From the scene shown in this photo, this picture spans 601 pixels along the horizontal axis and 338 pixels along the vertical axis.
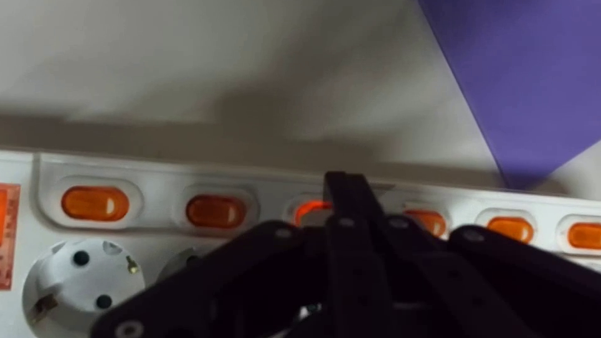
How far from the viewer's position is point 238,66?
204mm

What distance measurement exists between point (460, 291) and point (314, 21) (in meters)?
0.154

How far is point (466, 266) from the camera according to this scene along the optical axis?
104 millimetres

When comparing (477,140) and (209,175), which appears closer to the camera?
(209,175)

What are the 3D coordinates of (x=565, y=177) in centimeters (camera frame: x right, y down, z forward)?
(14.4, 0.4, 26.2)

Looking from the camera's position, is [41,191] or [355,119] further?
[355,119]

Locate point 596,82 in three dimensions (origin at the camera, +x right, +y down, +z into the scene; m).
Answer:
(0.163, -0.048, 0.265)

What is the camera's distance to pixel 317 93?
217 mm

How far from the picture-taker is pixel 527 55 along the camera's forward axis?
0.823 ft

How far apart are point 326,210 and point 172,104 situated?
82mm

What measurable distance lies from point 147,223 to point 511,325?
0.117 metres

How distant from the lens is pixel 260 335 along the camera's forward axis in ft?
0.381

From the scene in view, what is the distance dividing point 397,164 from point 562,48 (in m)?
0.116

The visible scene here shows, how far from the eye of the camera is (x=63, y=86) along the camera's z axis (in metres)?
0.182

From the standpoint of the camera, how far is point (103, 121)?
7.39 inches

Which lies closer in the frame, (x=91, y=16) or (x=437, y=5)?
(x=91, y=16)

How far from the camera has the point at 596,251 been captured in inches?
8.78
